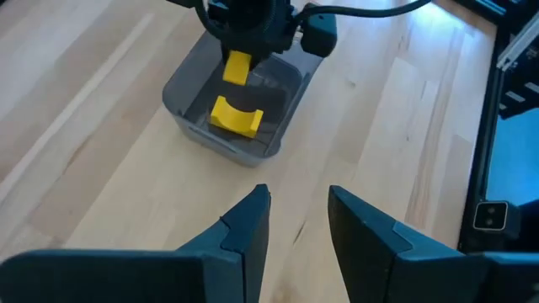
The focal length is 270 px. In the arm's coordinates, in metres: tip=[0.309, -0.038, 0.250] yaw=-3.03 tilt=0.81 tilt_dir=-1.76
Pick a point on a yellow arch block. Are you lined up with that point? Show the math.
Yellow arch block: at (238, 121)
Where the gripper would land, going straight down: (221, 249)
Offset right in the picture: about 0.008 m
Offset up in the picture: about 0.162 m
Picture right, in the arm's axes = (cos(yaw), sin(yaw)) = (cos(-3.03), sin(-3.03)) = (-0.994, -0.111)
Picture up, in the arm's axes = (-sin(yaw), cos(yaw)) = (0.111, -0.994)
Move = offset right * picture right + offset up * picture up = 0.008 * (-0.994, -0.111) + 0.162 * (0.111, -0.994) = (0.010, -0.162) m
Target = tip + move = (0.309, -0.038) + (0.010, -0.162) = (0.319, -0.200) m
Length of the move = sqrt(0.010^2 + (-0.162)^2) = 0.162 m
Lined up (within 0.02 m)? 0.162 >= 0.02, so no
